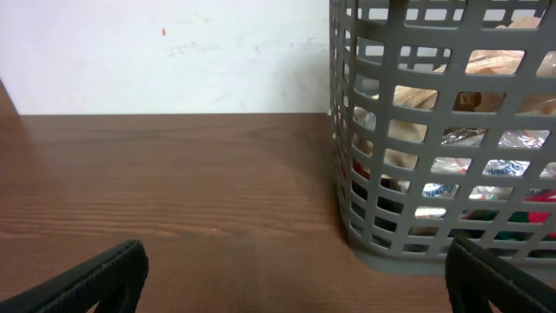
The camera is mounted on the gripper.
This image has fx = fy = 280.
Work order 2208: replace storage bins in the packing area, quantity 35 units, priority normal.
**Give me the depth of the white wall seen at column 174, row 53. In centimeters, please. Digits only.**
55.7

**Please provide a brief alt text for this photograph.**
Grey basket on a brown surface

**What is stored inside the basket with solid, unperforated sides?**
The basket's sides are in fact perforated with openings, through which crumpled, wrapper-like items can be seen.

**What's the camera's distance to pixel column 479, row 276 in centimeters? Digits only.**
7.4

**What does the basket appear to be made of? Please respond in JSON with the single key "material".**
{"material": "plastic"}

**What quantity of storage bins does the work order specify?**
35 units

